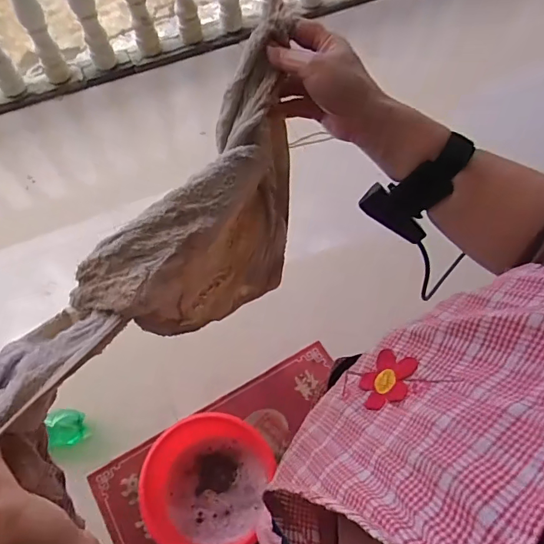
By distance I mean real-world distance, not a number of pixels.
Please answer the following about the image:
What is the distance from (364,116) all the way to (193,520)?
100.6 cm

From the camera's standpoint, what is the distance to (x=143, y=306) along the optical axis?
1.162 ft

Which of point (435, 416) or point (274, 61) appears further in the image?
point (274, 61)

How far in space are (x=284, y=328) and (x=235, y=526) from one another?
22.99 inches

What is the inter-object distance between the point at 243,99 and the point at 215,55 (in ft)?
6.369

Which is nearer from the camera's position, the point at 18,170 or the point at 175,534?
the point at 175,534

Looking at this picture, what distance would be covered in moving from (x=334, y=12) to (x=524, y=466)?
2.471 m

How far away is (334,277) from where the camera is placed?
1362mm

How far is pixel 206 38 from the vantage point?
225.6 centimetres

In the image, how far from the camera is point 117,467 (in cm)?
123.1

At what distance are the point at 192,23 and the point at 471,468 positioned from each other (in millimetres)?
2371

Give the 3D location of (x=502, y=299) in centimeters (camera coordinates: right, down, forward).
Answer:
(14.8, 1.8, 29.9)

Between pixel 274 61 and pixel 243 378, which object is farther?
pixel 243 378

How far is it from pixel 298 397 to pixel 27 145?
1.799m

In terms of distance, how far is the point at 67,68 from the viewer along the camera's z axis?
2.030 metres

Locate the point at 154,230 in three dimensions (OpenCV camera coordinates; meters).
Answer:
(-0.098, -0.034, 0.375)

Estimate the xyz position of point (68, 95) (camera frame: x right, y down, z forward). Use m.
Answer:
(-0.932, -0.801, 2.098)

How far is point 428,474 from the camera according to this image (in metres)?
0.217

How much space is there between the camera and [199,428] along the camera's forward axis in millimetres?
1045

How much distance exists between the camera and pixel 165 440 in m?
1.028

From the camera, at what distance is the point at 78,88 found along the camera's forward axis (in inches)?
81.86

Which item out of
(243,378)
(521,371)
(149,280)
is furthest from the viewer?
(243,378)

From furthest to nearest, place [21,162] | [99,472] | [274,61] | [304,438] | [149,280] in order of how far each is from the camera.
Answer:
[21,162] > [99,472] > [274,61] > [149,280] > [304,438]
